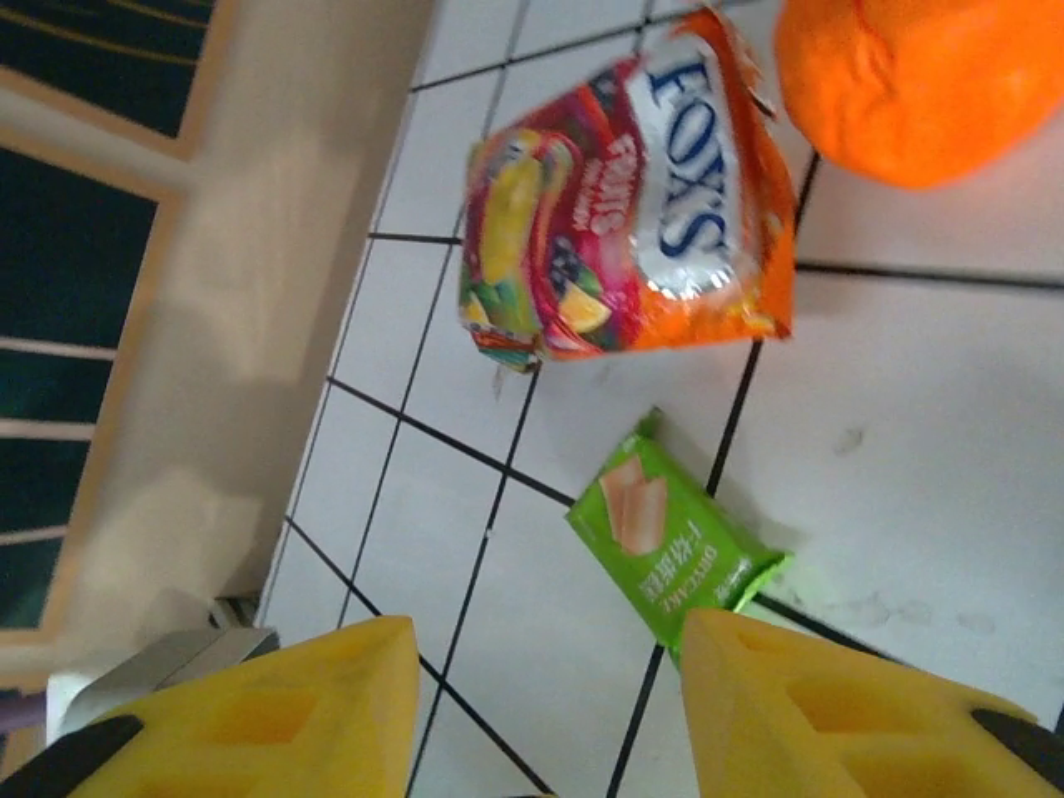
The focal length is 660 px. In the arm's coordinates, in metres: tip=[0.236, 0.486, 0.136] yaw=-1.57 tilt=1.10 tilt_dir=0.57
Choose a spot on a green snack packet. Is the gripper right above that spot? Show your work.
Green snack packet: at (665, 557)
Where the gripper would land: (879, 652)
Error right in the picture ≈ -0.051 m
Error up in the picture ≈ 0.029 m
Picture right, in the arm's axes = (cos(yaw), sin(yaw)) = (cos(-1.57), sin(-1.57)) = (0.001, -1.000)
Picture up, in the arm's axes = (-sin(yaw), cos(yaw)) = (1.000, 0.001)
Move = error right × picture right + error up × picture up = -0.051 × (0.001, -1.000) + 0.029 × (1.000, 0.001) = (0.029, 0.051) m
Target = tip + move = (0.236, 0.486) + (0.029, 0.051) = (0.265, 0.537) m
Length of the move = √(0.029² + 0.051²) = 0.059 m
Lined up (within 0.02 m)? 0.059 ≥ 0.02, so no
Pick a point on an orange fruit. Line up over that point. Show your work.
Orange fruit: at (923, 85)
Where the gripper would land: (879, 652)
Error right in the picture ≈ 0.053 m
Error up in the picture ≈ 0.112 m
Picture right, in the arm's axes = (cos(yaw), sin(yaw)) = (cos(-1.57), sin(-1.57)) = (0.001, -1.000)
Picture up, in the arm's axes = (-sin(yaw), cos(yaw)) = (1.000, 0.001)
Move = error right × picture right + error up × picture up = 0.053 × (0.001, -1.000) + 0.112 × (1.000, 0.001) = (0.112, -0.053) m
Target = tip + move = (0.236, 0.486) + (0.112, -0.053) = (0.348, 0.433) m
Length of the move = √(0.112² + (-0.053)²) = 0.124 m
Already lined up (within 0.02 m)? 0.124 ≥ 0.02, so no
